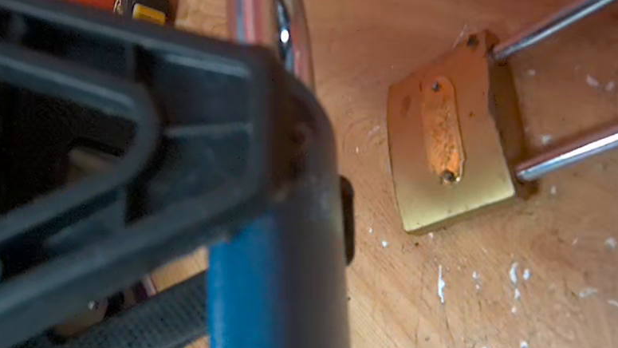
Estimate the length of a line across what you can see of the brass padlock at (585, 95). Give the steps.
Real size ≈ 4.4 cm
Endpoints: (551, 16), (609, 148)
Size in the image = √((609 − 551)² + (148 − 16)²) = 144 px
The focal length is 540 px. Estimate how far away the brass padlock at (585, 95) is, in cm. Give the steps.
Depth = focal length × real size ÷ size in the image = 540 × 4.4 ÷ 144 = 16.5 cm
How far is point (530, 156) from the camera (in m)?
0.18
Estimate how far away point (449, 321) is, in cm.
19.0
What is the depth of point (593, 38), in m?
0.17
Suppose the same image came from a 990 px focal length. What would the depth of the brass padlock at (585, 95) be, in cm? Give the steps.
Depth = focal length × real size ÷ size in the image = 990 × 4.4 ÷ 144 = 30.2 cm
